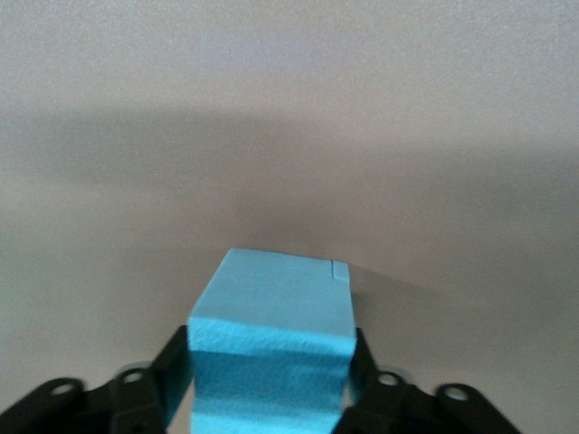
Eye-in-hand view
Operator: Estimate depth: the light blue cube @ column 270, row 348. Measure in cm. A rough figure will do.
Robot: Around 12 cm.
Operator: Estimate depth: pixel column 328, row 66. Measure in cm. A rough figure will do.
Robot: Around 14 cm.
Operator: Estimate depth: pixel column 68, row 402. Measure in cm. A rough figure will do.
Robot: Around 10 cm.
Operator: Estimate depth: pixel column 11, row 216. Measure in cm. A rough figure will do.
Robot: Around 18 cm.
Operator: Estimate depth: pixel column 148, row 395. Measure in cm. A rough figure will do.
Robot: Around 10 cm.
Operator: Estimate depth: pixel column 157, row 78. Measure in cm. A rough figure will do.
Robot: Around 15 cm.
